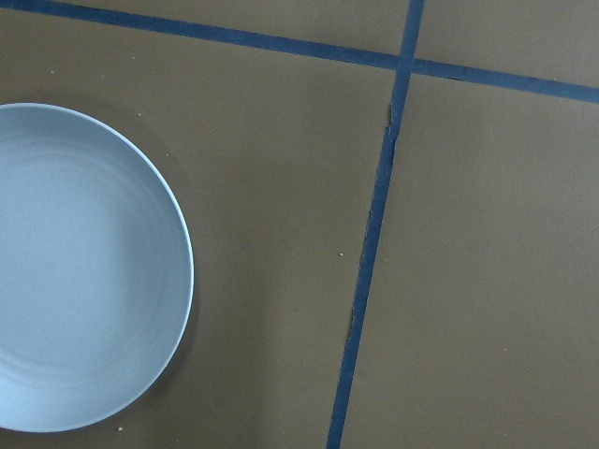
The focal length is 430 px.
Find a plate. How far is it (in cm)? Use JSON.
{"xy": [96, 261], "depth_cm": 31.7}
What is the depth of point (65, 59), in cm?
31.3
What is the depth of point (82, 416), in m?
0.31
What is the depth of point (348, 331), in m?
0.32
